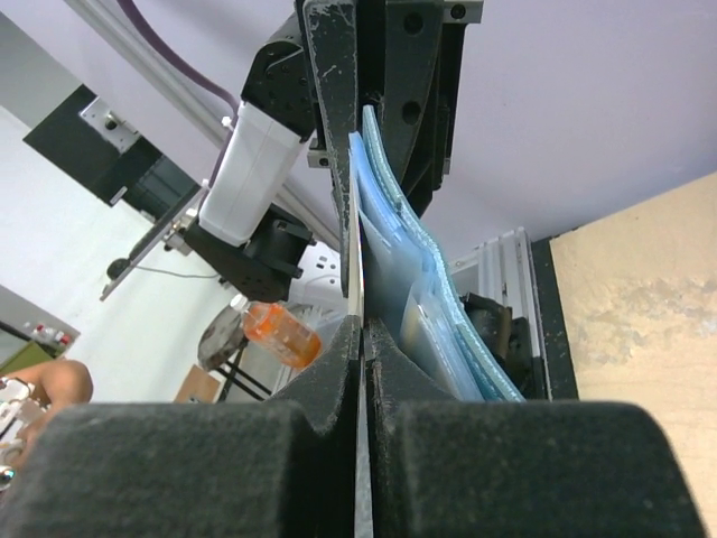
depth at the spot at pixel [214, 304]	118.3 inches
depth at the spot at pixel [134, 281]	106.9 inches
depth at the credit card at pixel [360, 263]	5.2 inches
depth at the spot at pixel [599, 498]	1.2 inches
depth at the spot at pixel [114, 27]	23.5 inches
